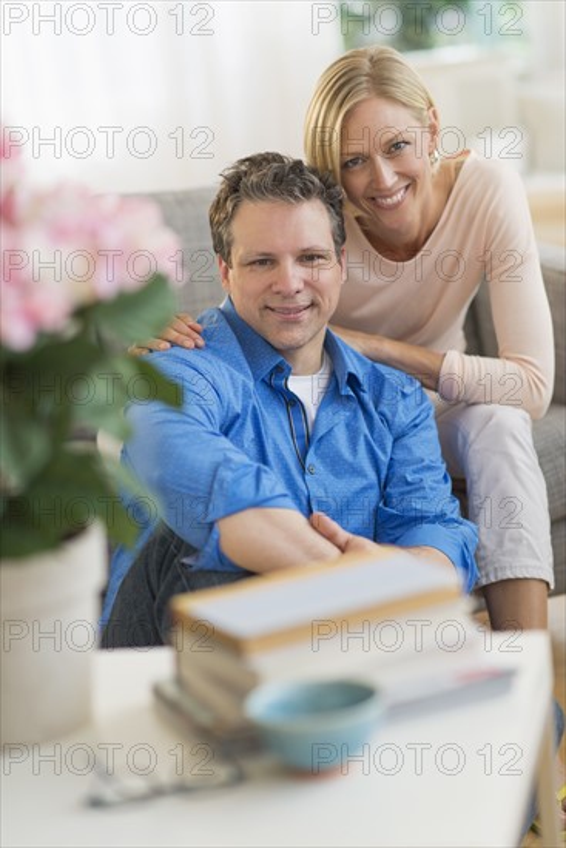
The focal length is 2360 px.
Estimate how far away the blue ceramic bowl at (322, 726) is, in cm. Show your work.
Edges: (245, 708), (383, 708)
Real span ~ 11.6 cm
Apparent span = 383 - 245 = 138 px
Distance from the camera = focal length * real span / apparent span = 2360 * 11.6 / 138 = 198.4 cm
